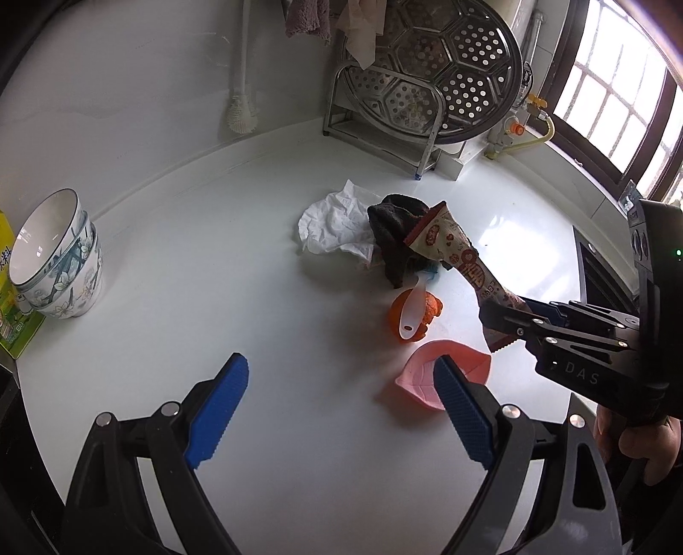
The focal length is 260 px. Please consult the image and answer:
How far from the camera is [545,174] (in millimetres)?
519

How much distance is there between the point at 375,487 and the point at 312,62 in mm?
563

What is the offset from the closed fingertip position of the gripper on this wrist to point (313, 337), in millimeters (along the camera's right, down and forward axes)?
(-23, 9, 90)

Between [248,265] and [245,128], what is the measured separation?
0.226m

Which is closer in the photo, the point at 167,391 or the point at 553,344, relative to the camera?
the point at 553,344

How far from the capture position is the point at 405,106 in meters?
0.345

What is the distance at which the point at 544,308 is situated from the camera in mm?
154

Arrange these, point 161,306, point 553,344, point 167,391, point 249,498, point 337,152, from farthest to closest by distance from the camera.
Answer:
point 337,152 → point 161,306 → point 167,391 → point 249,498 → point 553,344

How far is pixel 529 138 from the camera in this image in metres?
0.483

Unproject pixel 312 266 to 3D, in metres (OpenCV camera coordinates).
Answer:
(-0.029, -0.020, 0.265)

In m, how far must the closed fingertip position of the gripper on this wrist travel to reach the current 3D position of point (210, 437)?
0.077

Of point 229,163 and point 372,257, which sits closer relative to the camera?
point 372,257

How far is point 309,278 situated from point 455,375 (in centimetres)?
18.4

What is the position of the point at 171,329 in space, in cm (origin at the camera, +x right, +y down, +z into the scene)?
(-15.3, 4.0, 19.9)

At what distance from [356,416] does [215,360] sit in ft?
0.403

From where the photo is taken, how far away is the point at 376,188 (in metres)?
0.369

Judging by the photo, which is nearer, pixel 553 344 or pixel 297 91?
pixel 553 344

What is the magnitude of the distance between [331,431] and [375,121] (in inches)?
17.98

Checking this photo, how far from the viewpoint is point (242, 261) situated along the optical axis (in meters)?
0.254

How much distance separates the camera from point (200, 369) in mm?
186

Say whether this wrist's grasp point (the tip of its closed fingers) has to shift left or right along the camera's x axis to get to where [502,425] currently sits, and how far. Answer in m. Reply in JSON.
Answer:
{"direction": "right", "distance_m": 0.051}

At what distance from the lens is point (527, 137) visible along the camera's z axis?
0.485 m

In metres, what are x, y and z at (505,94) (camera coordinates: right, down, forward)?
(0.238, -0.277, 0.245)

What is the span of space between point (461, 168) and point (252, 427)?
0.505m

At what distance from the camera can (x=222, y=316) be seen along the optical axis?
0.217 m

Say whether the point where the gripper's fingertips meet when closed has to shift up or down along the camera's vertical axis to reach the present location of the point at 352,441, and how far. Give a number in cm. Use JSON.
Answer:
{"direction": "down", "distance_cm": 8.4}

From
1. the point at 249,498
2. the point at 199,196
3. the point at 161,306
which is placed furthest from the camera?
the point at 199,196
